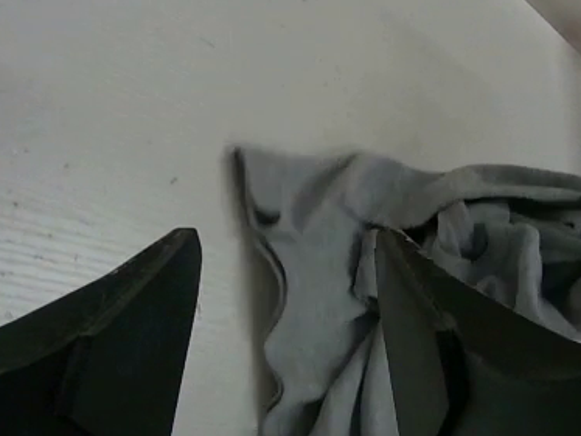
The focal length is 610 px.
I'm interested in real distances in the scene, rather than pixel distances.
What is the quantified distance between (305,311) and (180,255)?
22.5cm

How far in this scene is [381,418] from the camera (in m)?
0.35

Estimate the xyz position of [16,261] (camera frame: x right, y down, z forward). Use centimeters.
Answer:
(-11.2, 1.8, 25.2)

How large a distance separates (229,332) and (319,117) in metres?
0.15

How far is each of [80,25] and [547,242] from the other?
0.29 meters

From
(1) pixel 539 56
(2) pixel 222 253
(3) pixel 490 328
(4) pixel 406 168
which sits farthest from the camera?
(1) pixel 539 56

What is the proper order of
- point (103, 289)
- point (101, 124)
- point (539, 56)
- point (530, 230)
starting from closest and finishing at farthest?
point (103, 289) < point (101, 124) < point (530, 230) < point (539, 56)

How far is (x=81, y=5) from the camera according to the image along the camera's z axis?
0.29 m

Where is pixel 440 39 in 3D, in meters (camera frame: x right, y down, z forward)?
(0.131, -0.156, 0.516)

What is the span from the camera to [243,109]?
1.144ft

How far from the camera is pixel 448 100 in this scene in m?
0.51

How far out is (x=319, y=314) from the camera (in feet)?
1.18

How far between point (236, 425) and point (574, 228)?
22.5 cm

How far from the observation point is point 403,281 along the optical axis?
113 millimetres

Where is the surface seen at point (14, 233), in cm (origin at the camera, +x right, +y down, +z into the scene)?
(-11.4, 0.6, 25.3)

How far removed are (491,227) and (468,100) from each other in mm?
197

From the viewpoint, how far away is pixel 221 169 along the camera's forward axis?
1.086 ft

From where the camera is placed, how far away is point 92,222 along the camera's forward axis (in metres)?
0.28

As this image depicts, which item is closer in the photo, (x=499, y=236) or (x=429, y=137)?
(x=499, y=236)

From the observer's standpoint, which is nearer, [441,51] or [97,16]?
[97,16]

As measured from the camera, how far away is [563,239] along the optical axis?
13.96 inches

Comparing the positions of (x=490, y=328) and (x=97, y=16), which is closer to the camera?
(x=490, y=328)
